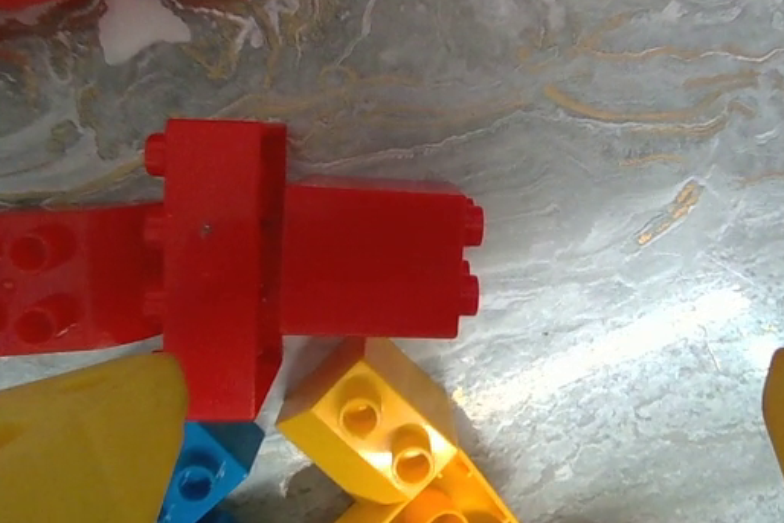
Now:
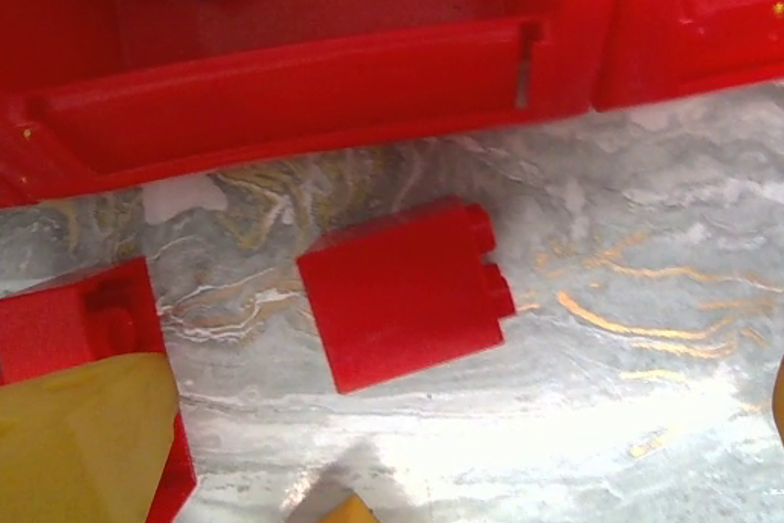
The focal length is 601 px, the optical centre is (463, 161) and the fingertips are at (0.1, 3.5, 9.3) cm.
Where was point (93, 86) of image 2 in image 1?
out of view
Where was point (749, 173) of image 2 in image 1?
out of view
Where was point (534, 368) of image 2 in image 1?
[531, 166]
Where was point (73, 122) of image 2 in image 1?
out of view
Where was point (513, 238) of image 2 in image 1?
[491, 35]
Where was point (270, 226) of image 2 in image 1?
[239, 52]
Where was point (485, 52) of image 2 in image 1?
out of view
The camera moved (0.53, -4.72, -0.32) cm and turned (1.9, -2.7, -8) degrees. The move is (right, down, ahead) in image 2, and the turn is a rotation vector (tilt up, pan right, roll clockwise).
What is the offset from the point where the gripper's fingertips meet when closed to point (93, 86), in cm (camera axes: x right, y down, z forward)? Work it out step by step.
Same point in image 1: out of view, so can't triangulate
Depth ≈ 11.0 cm
Right of the camera = (x − centre x) × depth / focal length = (93 − 463) × 11.0 / 601 = -6.8 cm
Down from the camera = (y − centre y) × depth / focal length = (86 − 161) × 11.0 / 601 = -1.4 cm
Offset = (right, down, depth) − fingertips = (-6.8, -1.4, 11.0) − (0.1, 3.5, 9.3) = (-6.9, -4.9, 1.7) cm
Between the fingers? no
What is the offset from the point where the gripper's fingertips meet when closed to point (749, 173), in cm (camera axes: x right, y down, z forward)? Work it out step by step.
Same point in image 1: out of view, so can't triangulate
Depth ≈ 16.6 cm
Right of the camera = (x − centre x) × depth / focal length = (749 − 463) × 16.6 / 601 = 7.9 cm
Down from the camera = (y − centre y) × depth / focal length = (173 − 161) × 16.6 / 601 = 0.3 cm
Offset = (right, down, depth) − fingertips = (7.9, 0.3, 16.6) − (0.1, 3.5, 9.3) = (7.8, -3.2, 7.3) cm
Between the fingers? no
